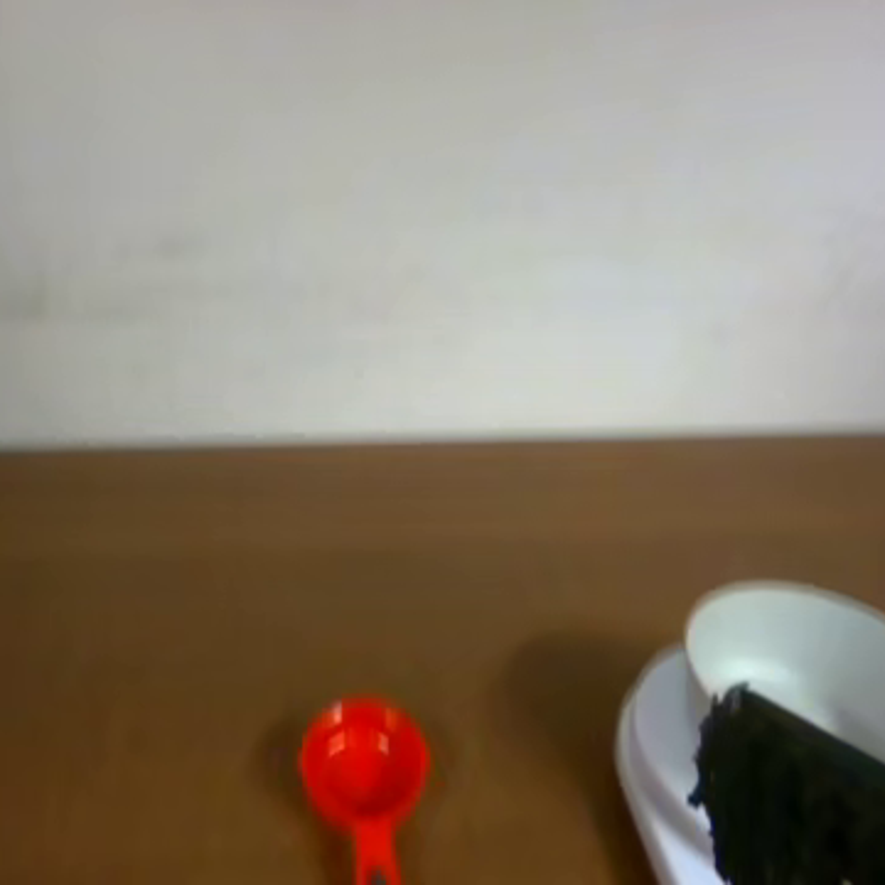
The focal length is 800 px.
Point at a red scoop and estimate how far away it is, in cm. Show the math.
Position in the image: (367, 751)
Endpoints: (302, 775), (412, 803)
Size in the image = √((412 − 302)² + (803 − 775)²) = 114 px
True size ≈ 5.2 cm
Distance = focal length × true size / size in the image = 800 × 5.2 / 114 = 36.5 cm
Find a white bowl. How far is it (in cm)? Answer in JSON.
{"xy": [824, 655], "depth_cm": 39.5}
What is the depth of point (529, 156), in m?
0.594
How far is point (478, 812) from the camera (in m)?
0.379
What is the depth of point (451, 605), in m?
0.508
